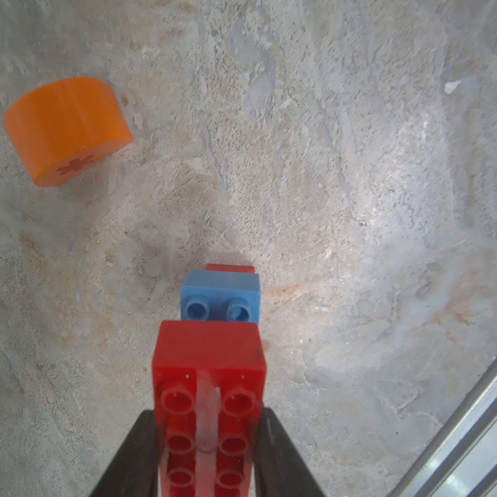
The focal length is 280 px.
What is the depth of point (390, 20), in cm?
13.1
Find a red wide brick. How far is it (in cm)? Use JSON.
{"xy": [208, 348], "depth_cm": 8.2}
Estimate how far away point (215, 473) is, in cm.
8.7
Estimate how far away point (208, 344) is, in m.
0.08
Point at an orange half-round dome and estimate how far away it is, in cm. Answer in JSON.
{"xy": [66, 129], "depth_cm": 13.6}
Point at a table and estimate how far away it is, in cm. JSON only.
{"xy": [382, 172], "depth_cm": 15.1}
